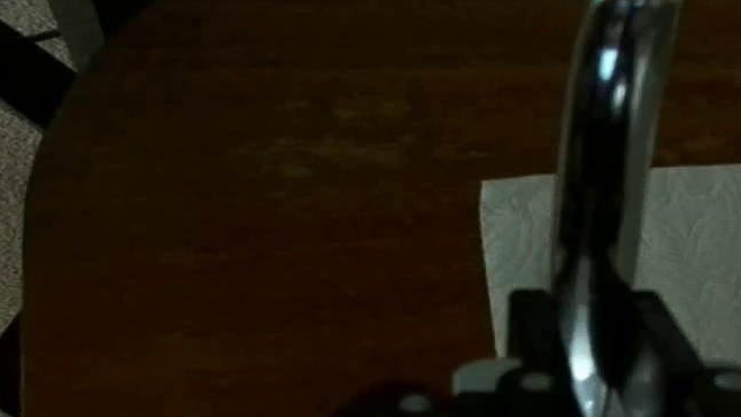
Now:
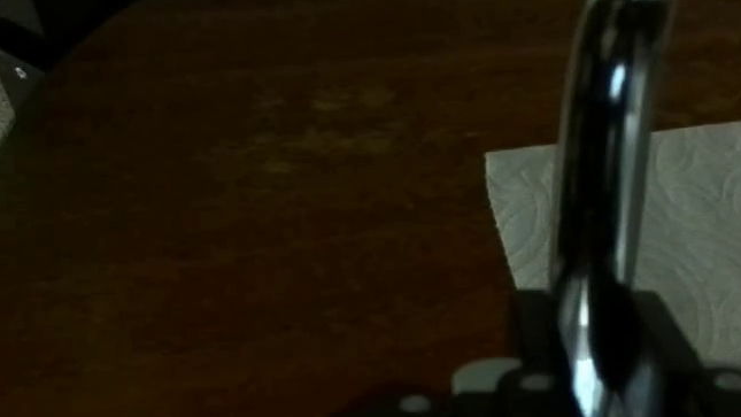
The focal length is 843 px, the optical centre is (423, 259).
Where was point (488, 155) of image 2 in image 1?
[485, 182]
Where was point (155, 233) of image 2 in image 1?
[182, 225]
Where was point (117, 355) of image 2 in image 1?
[142, 334]
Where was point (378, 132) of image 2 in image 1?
[389, 144]
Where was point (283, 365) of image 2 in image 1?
[281, 357]
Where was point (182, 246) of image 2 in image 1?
[204, 239]
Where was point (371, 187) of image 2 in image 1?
[376, 198]
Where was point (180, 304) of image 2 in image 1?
[199, 293]
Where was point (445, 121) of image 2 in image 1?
[451, 138]
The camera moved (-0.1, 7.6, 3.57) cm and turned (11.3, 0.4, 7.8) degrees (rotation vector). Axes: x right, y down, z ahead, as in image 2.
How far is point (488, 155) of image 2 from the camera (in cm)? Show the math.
Same point in image 1: (485, 182)
Lens distortion: small
Without the rotation = (485, 182) rotated by (-11.3, -0.4, -7.8) degrees = (479, 341)
Parallax in y = 341 - 155 = 186 px
Pixels from centre = 341 - 259 = 82 px
Depth = (focal length * move down - pixels from centre * move ahead) / parallax = (843 * 7.6 - 82 * 3.57) / 186 = (6406.8 - 292.74) / 186 = 6114.06 / 186 = 32.9 cm
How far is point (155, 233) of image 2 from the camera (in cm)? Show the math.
Same point in image 1: (182, 225)
Lens distortion: small
Without the rotation = (182, 225) rotated by (-11.3, -0.4, -7.8) degrees = (181, 426)
Parallax in y = 426 - 233 = 193 px
Pixels from centre = 426 - 259 = 167 px
Depth = (focal length * move down - pixels from centre * move ahead) / parallax = (843 * 7.6 - 167 * 3.57) / 193 = (6406.8 - 596.19) / 193 = 5810.61 / 193 = 30.1 cm
